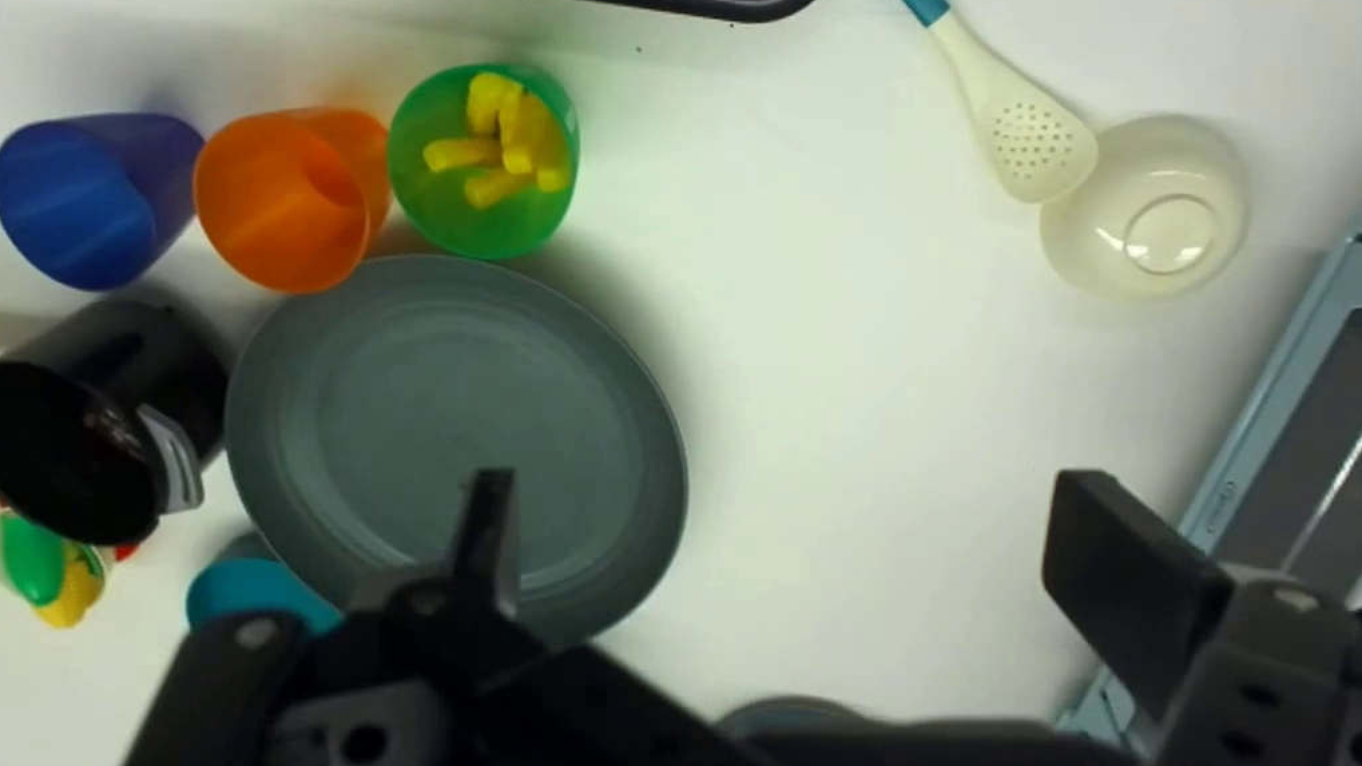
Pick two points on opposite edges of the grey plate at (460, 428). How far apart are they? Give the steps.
Physical span ≈ 25.0 cm
Edge pixels: (227, 401), (688, 482)
Span in pixels = √((688 − 227)² + (482 − 401)²) = 468 px
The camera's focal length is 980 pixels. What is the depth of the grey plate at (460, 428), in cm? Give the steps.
Depth = focal length × physical span / span in pixels = 980 × 25.0 / 468 = 52.4 cm
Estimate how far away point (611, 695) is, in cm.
9.2
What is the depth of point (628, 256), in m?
0.475
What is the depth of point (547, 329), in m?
0.501
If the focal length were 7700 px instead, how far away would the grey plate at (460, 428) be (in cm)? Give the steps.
Depth = focal length × physical span / span in pixels = 7700 × 25.0 / 468 = 411.3 cm
